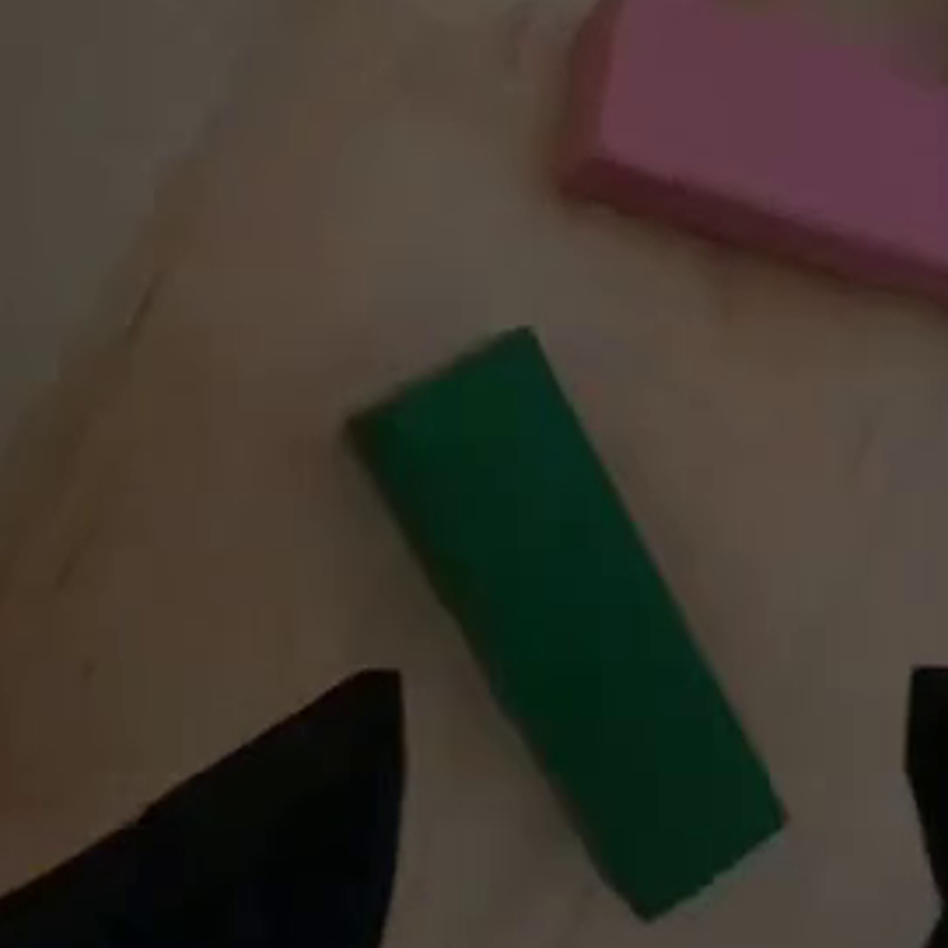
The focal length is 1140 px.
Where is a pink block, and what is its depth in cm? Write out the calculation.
Pixel: (830, 152)
Opposite edges: (802, 264), (868, 50)
Span in the image = √((868 − 802)² + (264 − 50)²) = 224 px
True span ≈ 2.9 cm
Distance from the camera = focal length × true span / span in the image = 1140 × 2.9 / 224 = 14.8 cm
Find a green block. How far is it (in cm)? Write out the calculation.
Pixel: (561, 617)
Opposite edges: (433, 371), (710, 885)
Span in the image = √((710 − 433)² + (885 − 371)²) = 584 px
True span ≈ 7.5 cm
Distance from the camera = focal length × true span / span in the image = 1140 × 7.5 / 584 = 14.6 cm
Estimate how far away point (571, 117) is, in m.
0.149
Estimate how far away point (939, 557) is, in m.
0.175
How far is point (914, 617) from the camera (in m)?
0.174
